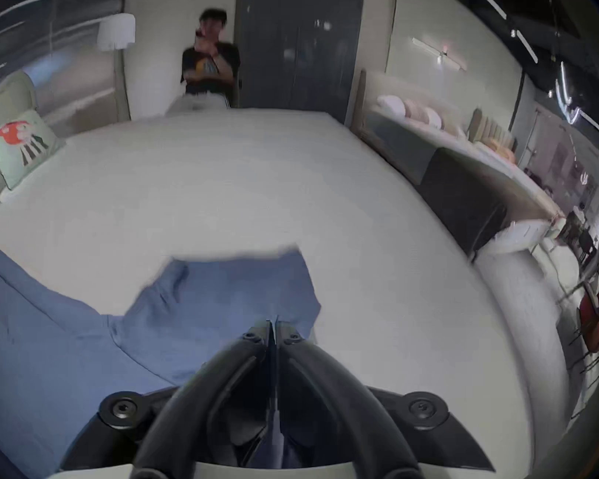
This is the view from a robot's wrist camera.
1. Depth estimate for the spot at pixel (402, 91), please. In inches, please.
Its depth is about 79.1 inches.
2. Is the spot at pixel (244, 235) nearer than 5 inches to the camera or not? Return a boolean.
false
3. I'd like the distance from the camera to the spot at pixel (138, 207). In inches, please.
Depth: 11.1 inches.
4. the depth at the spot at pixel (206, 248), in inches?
Approximately 9.8 inches.
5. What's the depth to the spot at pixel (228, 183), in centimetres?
36.4 centimetres, roughly.
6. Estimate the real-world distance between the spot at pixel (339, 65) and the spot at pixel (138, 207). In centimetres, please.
Somewhere around 271.7 centimetres.
